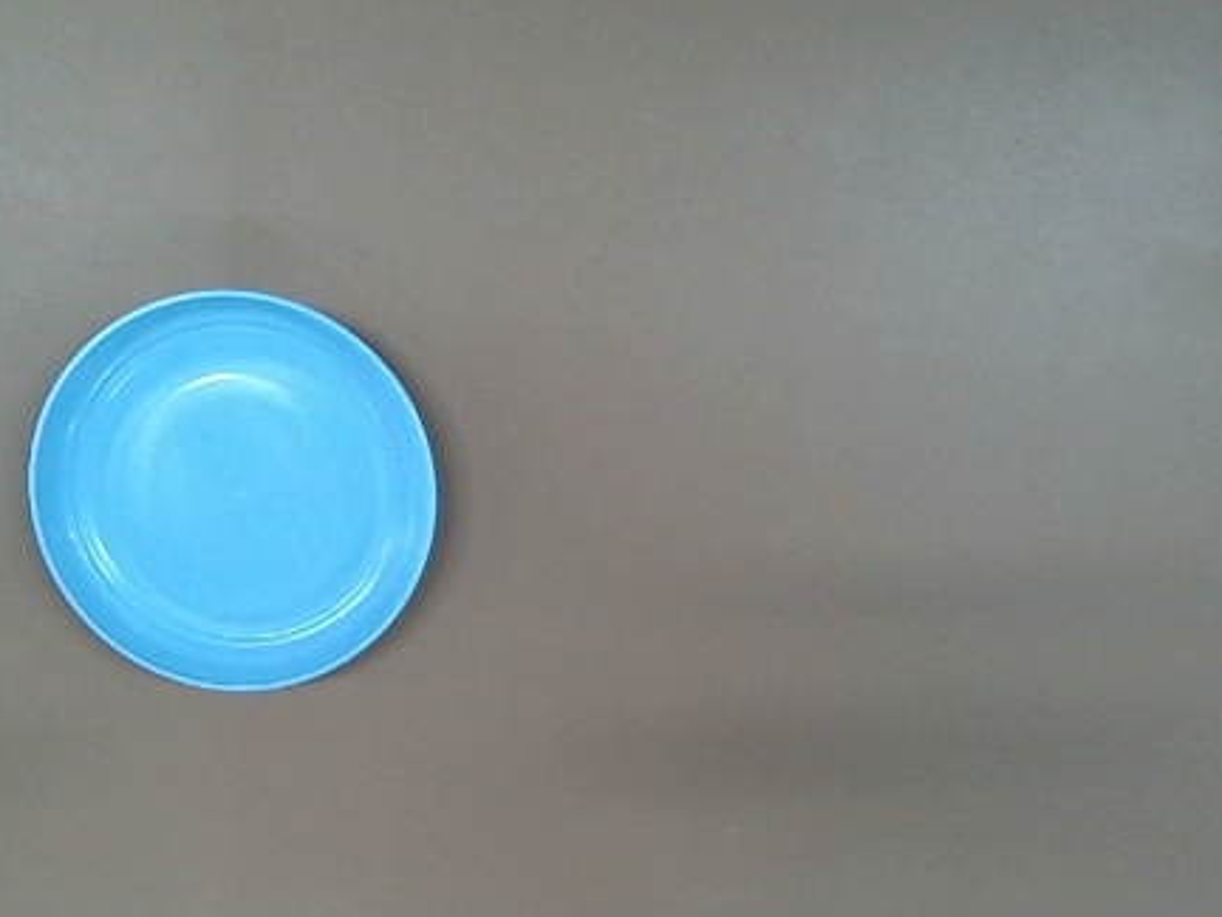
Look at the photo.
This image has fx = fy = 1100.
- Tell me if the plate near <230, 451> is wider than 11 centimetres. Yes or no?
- Yes.
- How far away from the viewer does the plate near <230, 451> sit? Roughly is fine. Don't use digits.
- Fifty-five centimetres.
